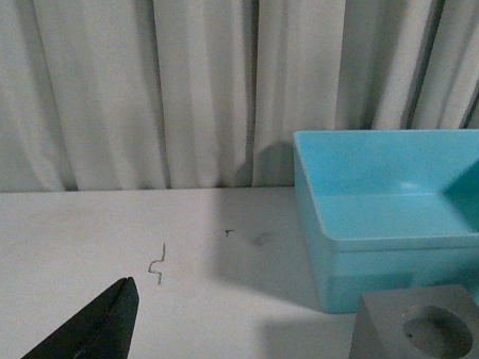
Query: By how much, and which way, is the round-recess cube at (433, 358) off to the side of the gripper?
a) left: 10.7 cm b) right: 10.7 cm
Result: b) right: 10.7 cm
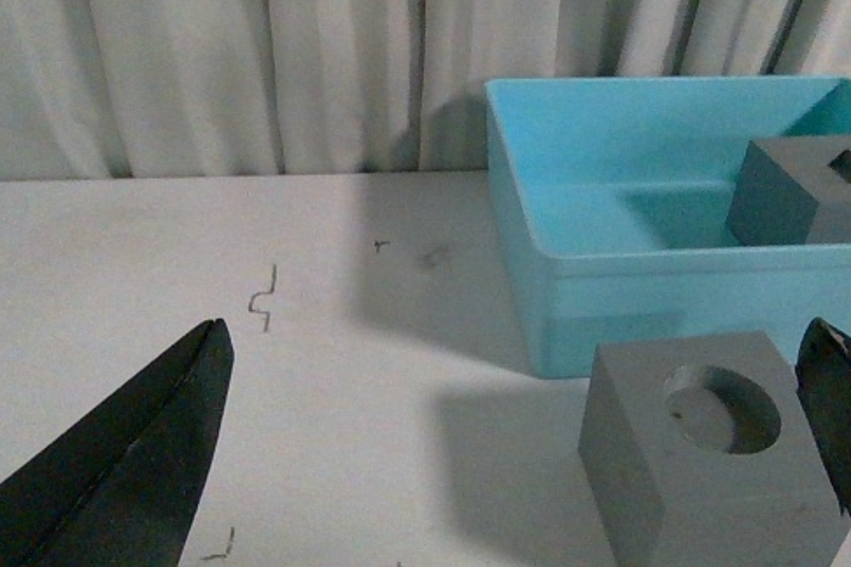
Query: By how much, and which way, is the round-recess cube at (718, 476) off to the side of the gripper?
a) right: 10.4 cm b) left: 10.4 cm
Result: a) right: 10.4 cm
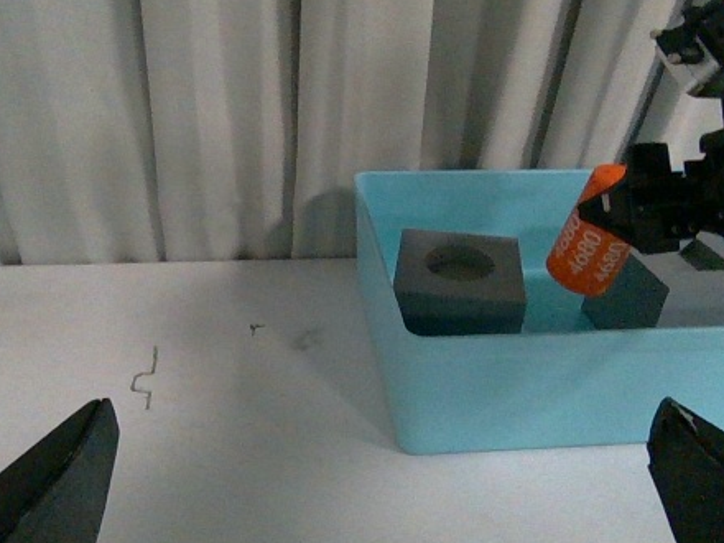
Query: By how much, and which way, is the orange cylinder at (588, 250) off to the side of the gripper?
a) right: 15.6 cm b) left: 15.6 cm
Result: a) right: 15.6 cm
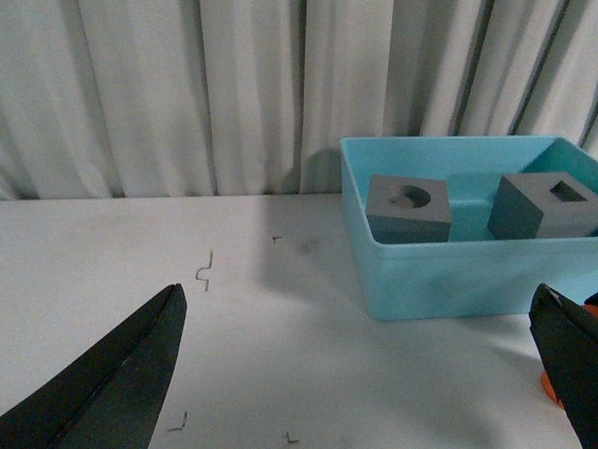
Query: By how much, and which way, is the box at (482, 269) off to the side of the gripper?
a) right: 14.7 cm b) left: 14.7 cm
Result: a) right: 14.7 cm
